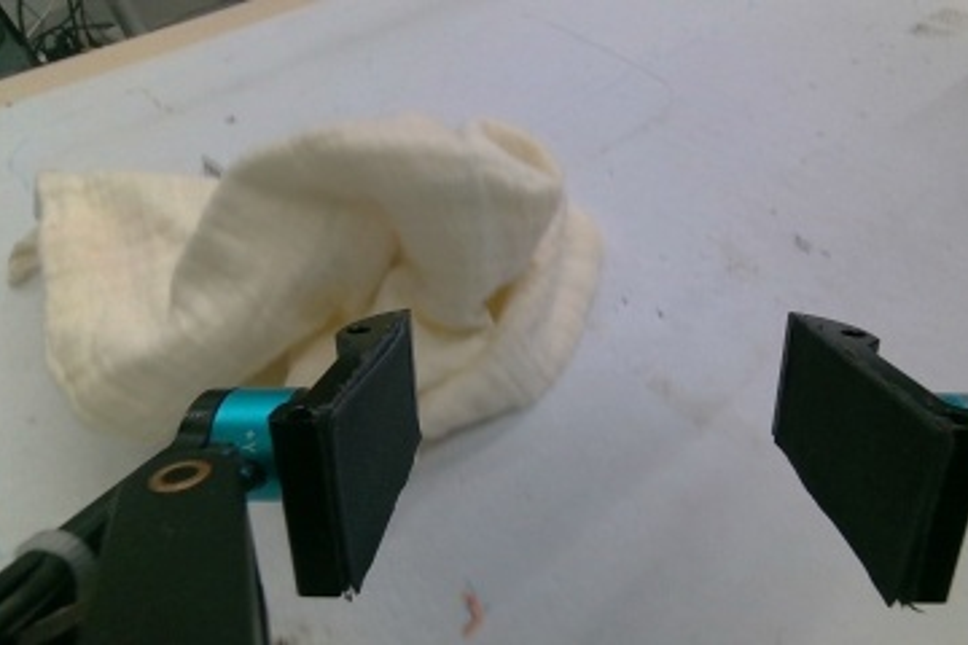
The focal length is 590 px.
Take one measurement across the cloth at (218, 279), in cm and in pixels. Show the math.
Real size ≈ 23.3 cm
Opposite edges: (9, 279), (595, 279)
Apparent size = 595 - 9 = 586 px
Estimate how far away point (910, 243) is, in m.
0.246
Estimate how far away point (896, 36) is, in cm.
35.8
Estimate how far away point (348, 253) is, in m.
0.167
